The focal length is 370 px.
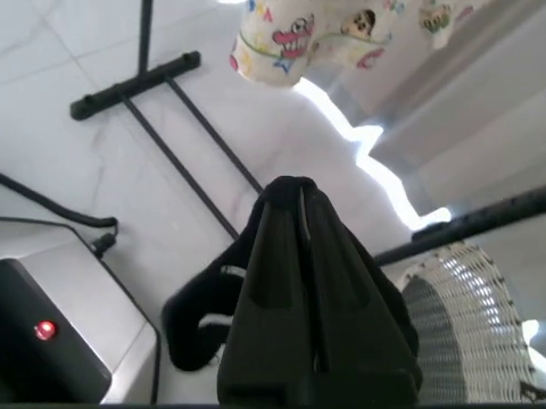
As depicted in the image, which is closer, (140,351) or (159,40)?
(140,351)

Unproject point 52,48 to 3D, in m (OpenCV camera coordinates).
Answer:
(-0.587, -0.418, 0.957)

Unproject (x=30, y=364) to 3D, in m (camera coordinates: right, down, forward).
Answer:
(-0.365, 0.240, 0.539)

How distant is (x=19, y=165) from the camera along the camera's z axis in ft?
2.782

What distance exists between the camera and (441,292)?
2.512 feet

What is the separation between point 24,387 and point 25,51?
2.725 feet

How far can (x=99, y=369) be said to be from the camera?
0.554m

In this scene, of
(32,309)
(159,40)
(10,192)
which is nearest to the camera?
(32,309)

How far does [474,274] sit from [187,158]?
729mm

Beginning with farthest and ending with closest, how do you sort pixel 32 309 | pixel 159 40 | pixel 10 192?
pixel 159 40, pixel 10 192, pixel 32 309

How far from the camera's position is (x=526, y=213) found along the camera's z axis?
44.9 centimetres

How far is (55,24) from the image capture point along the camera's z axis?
3.209 feet

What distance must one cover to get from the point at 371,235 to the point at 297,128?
0.394 m

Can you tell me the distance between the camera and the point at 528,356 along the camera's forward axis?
2.075 ft

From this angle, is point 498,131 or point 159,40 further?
point 159,40

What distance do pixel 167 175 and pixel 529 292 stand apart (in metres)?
1.052

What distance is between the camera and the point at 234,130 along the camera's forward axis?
3.523 feet

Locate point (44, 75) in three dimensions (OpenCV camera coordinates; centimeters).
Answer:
(-59.1, -33.5, 93.0)

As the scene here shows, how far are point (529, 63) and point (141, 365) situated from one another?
0.898 m

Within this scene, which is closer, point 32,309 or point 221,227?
point 32,309

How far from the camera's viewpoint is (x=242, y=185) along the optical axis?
102.8cm

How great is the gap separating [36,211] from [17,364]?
401 millimetres

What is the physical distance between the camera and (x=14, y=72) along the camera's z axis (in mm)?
908
